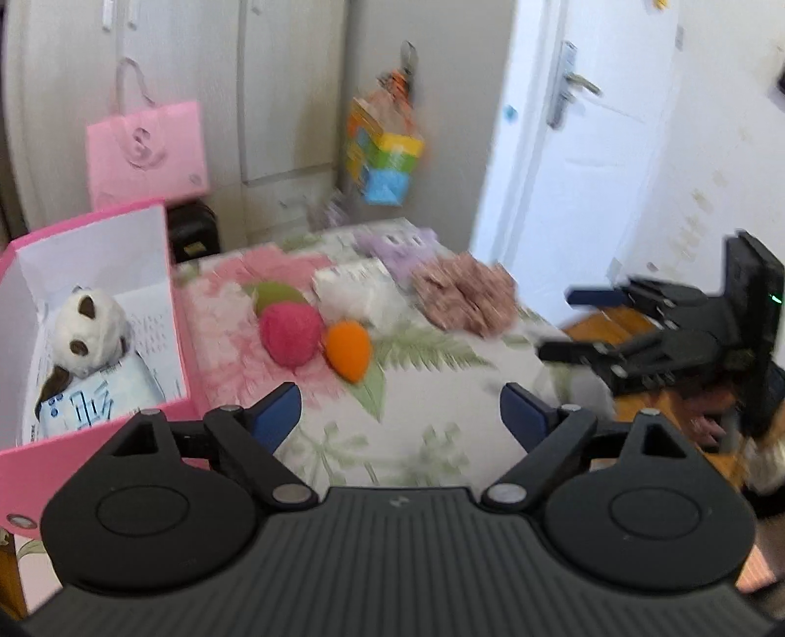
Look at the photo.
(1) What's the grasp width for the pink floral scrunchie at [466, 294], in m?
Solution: I'd estimate 0.110 meters.
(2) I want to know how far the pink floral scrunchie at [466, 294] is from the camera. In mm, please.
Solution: Maybe 374 millimeters.
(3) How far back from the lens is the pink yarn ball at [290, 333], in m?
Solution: Close to 0.296 meters.
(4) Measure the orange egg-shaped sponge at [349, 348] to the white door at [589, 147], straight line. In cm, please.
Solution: ~94.1 centimeters
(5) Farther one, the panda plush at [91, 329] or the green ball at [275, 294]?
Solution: The green ball is farther.
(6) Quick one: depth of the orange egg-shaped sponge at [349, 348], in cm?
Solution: It's roughly 29.8 centimeters from the lens.
